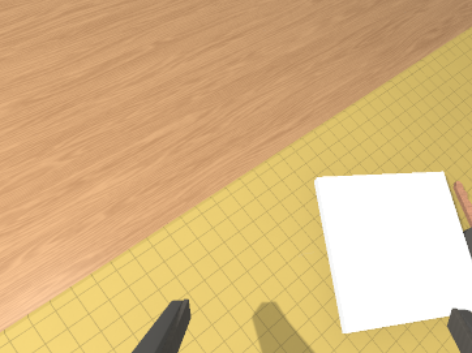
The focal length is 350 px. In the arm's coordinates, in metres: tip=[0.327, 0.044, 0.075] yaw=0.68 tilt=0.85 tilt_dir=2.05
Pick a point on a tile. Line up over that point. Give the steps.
Tile: at (395, 249)
Spot straight below the gripper: (289, 319)
Offset right in the image: about 0.054 m
Offset up in the image: about 0.036 m
Image right, in the arm's axes = (cos(yaw), sin(yaw)) = (cos(0.68), sin(0.68)) = (0.778, 0.629)
Image up, in the arm's axes = (-sin(yaw), cos(yaw)) = (-0.629, 0.778)
Move = offset right * image right + offset up * image up = 0.054 * (0.778, 0.629) + 0.036 * (-0.629, 0.778) = (0.019, 0.062) m
Goal = tip + move = (0.327, 0.044) + (0.019, 0.062) = (0.346, 0.106) m
Distance to move = sqrt(0.019^2 + 0.062^2) = 0.065 m
Already lined up (within 0.02 m)? 0.065 >= 0.02, so no
